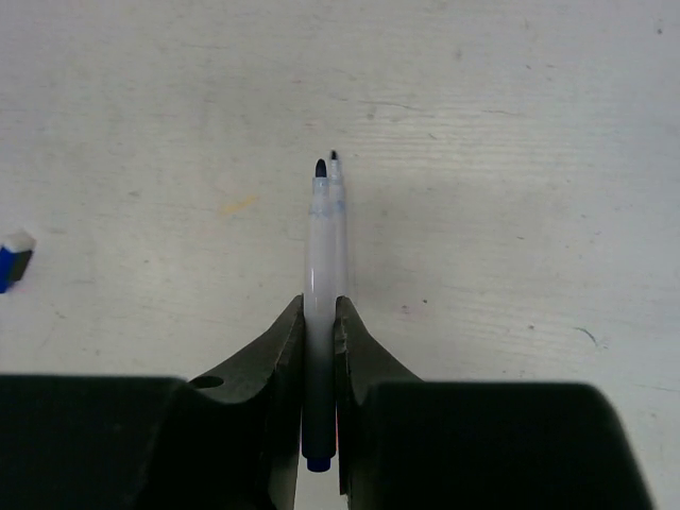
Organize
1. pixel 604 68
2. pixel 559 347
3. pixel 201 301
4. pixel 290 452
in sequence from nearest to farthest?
pixel 290 452 → pixel 604 68 → pixel 559 347 → pixel 201 301

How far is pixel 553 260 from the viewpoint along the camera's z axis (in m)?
0.199

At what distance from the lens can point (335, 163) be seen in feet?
0.681

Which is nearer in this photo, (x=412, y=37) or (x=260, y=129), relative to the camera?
(x=412, y=37)

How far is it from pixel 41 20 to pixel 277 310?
205mm

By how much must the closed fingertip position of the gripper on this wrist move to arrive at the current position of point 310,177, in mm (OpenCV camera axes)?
(-9, -59, 64)

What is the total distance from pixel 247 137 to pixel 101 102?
0.088m

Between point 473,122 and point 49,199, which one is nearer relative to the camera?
point 473,122

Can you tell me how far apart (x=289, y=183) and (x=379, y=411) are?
7.59 inches

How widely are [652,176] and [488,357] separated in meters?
0.112

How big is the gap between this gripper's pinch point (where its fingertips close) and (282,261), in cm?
8.1

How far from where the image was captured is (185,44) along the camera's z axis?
21.3 centimetres

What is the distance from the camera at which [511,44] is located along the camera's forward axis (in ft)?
0.609

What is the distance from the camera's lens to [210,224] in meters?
0.229

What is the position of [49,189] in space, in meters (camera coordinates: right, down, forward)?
(-0.173, -0.043, 0.244)

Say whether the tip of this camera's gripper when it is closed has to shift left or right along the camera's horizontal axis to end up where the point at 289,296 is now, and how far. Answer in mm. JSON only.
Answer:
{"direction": "left", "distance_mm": 21}

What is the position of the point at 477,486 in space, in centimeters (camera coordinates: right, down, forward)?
(1.0, 1.6, 3.0)

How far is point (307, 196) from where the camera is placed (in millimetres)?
215

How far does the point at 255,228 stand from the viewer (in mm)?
224

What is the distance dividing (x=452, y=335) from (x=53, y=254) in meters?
0.240

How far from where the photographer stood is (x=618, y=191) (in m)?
0.188

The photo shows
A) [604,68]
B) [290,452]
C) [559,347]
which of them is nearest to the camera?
[290,452]

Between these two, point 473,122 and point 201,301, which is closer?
point 473,122

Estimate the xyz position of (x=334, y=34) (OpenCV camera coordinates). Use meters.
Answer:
(-0.003, -0.109, 0.199)

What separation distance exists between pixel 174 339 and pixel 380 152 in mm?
161

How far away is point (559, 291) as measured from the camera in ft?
0.658

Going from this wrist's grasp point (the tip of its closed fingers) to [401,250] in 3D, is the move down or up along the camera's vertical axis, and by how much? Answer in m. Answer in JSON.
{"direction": "up", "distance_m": 0.022}
